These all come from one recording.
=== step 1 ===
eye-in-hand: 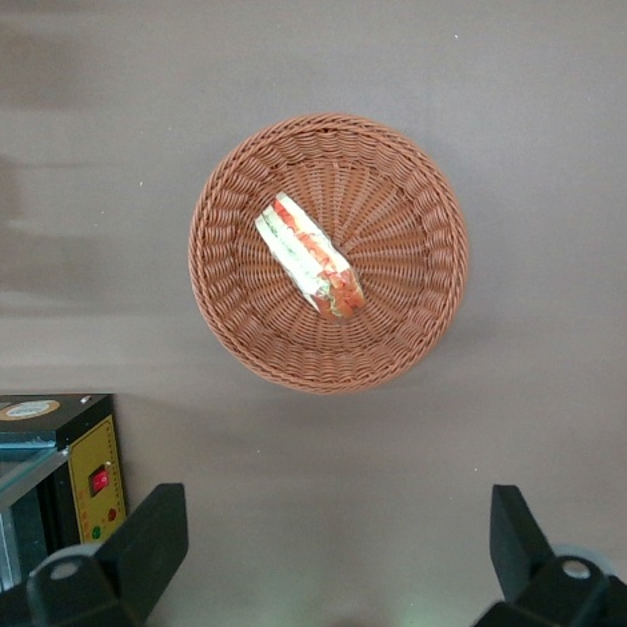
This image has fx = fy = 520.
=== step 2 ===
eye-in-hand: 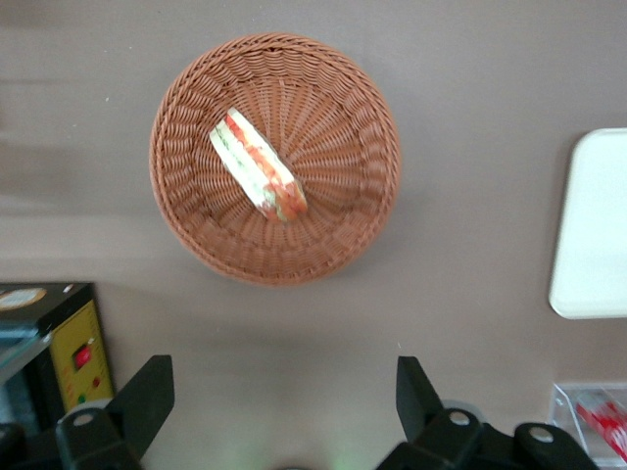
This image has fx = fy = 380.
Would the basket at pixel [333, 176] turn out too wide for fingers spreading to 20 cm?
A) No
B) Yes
B
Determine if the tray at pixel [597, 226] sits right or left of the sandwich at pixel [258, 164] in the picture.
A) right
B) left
A
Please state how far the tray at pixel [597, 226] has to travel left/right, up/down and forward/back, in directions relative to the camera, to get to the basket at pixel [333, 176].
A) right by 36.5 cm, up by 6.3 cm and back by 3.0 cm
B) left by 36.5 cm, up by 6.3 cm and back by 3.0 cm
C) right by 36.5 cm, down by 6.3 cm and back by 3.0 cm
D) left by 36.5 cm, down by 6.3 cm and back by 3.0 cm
B
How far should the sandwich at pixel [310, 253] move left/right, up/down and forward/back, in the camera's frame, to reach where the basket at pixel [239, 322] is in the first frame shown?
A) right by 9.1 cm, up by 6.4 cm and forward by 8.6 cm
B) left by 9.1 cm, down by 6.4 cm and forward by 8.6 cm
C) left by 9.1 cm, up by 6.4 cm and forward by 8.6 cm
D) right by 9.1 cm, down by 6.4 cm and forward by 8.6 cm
B
